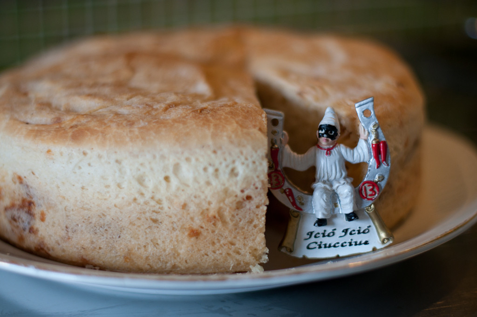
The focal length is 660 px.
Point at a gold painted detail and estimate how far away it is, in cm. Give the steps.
Pixel: (290, 232)
Opposite edges: (286, 251), (296, 211)
Size in pixels = sqrt((296 - 286)^2 + (251 - 211)^2) = 41 px
True size ≈ 1.7 cm
Depth = focal length * true size / size in pixels = 660 * 1.7 / 41 = 27.4 cm
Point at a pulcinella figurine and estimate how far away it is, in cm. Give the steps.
Pixel: (331, 187)
Opposite edges: (330, 107), (334, 256)
Size in pixels = sqrt((334 - 330)^2 + (256 - 107)^2) = 149 px
True size ≈ 6.1 cm
Depth = focal length * true size / size in pixels = 660 * 6.1 / 149 = 27.0 cm
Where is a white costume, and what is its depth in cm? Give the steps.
Pixel: (329, 171)
Opposite edges: (326, 109), (330, 215)
Size in pixels = sqrt((330 - 326)^2 + (215 - 109)^2) = 106 px
True size ≈ 4.3 cm
Depth = focal length * true size / size in pixels = 660 * 4.3 / 106 = 26.8 cm
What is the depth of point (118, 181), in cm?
26.1
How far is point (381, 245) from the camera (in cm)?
27.5
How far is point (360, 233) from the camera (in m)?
0.275
